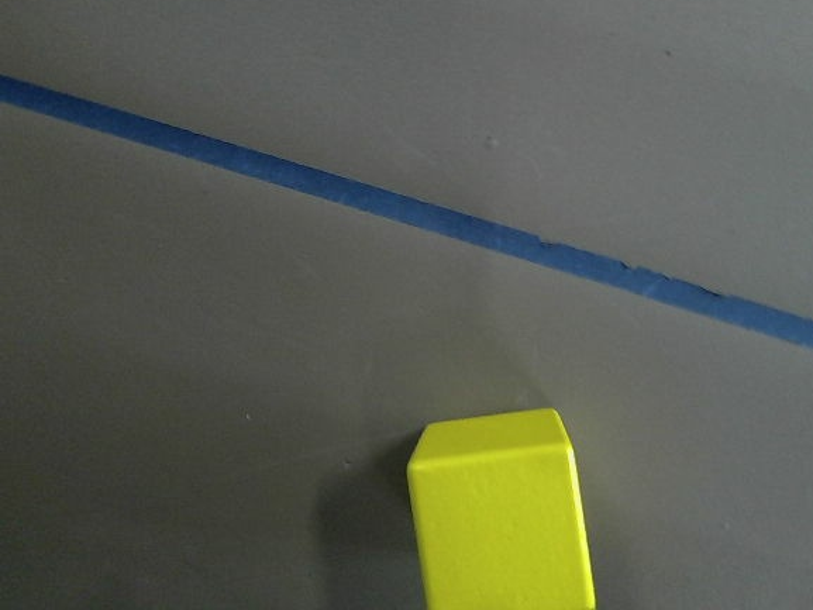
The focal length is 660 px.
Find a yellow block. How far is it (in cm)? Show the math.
Position in the image: (499, 524)
Edges: (415, 530), (581, 506)
Apparent size = √((581 - 415)² + (530 - 506)²) = 168 px
Real size ≈ 4.9 cm
Depth = focal length × real size / apparent size = 660 × 4.9 / 168 = 19.3 cm
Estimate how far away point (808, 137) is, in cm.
23.4
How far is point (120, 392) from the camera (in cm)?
24.8
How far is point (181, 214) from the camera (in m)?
0.246
